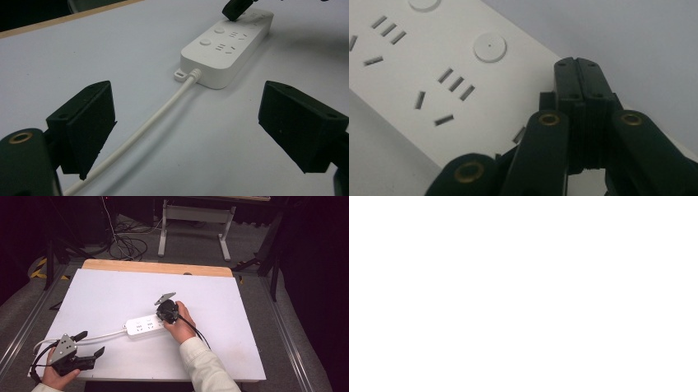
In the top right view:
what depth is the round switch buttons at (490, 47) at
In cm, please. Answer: approximately 11.2 cm
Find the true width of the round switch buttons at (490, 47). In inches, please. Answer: approximately 0.6 in
